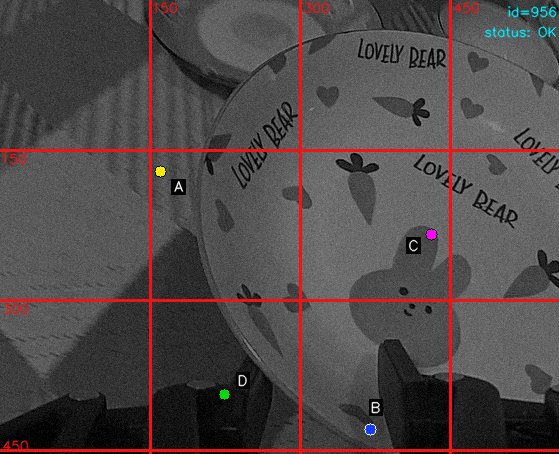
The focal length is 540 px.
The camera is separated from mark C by 20 cm.
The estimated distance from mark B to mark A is 25 cm.
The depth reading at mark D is 11 cm.
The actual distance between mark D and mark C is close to 12 cm.
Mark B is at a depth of 14 cm.
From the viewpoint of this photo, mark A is 35 cm away.
